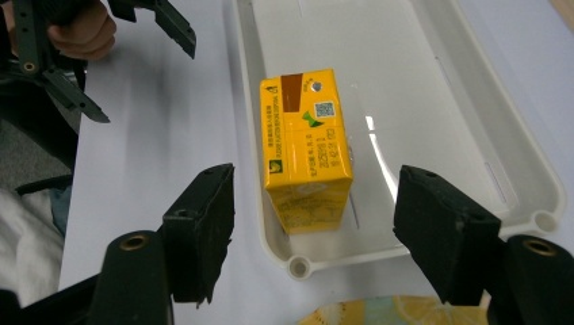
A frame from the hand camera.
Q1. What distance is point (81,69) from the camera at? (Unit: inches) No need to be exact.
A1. 12 in

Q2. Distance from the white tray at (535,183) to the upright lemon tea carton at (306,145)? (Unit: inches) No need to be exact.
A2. 7 in

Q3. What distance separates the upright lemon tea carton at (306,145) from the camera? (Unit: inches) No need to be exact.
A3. 6 in

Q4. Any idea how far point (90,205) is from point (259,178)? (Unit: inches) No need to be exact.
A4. 6 in

